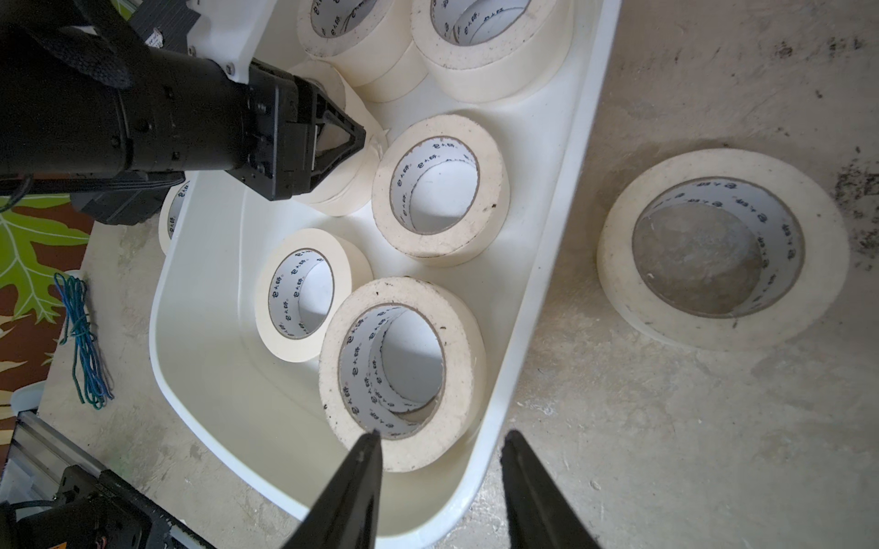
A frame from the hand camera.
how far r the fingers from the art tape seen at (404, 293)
0.120 m
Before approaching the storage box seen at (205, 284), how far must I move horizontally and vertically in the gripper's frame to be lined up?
left: 0.235 m / down: 0.060 m
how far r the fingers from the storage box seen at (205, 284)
0.319 m
